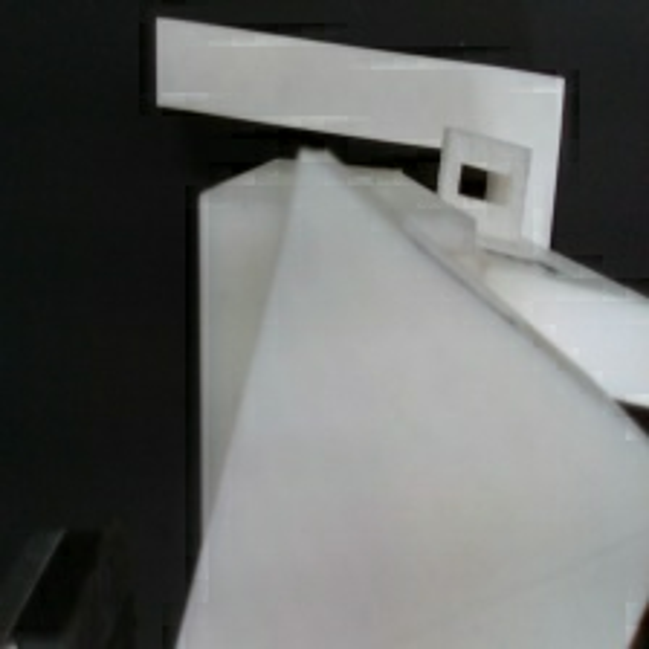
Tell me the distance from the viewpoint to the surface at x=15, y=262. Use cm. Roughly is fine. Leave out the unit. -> 23
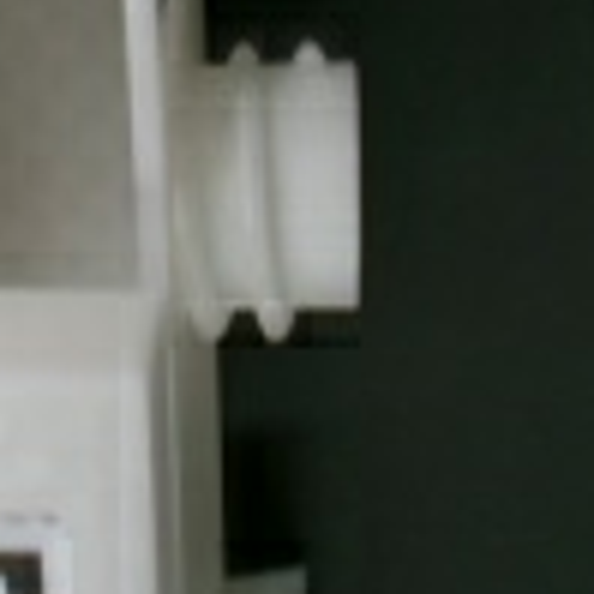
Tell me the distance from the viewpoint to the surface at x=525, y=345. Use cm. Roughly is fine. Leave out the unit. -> 18
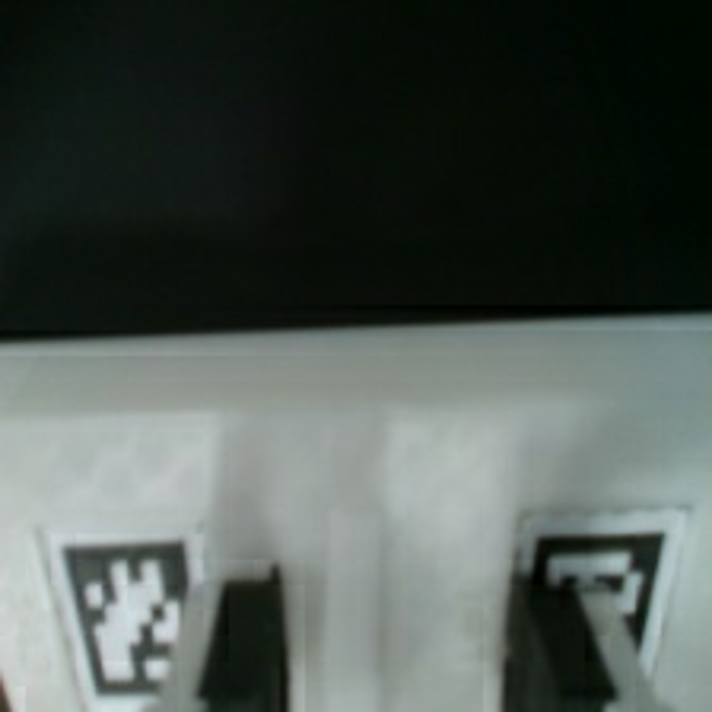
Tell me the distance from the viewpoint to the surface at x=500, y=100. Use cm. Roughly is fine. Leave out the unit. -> 9
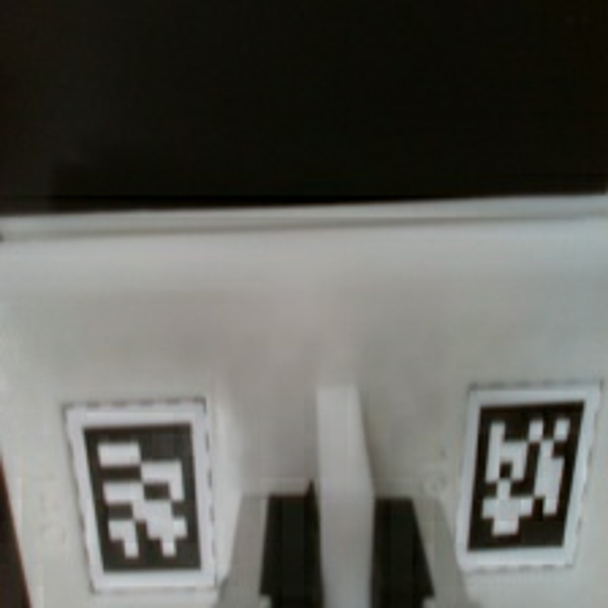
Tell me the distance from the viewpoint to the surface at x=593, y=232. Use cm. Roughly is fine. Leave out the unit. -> 7
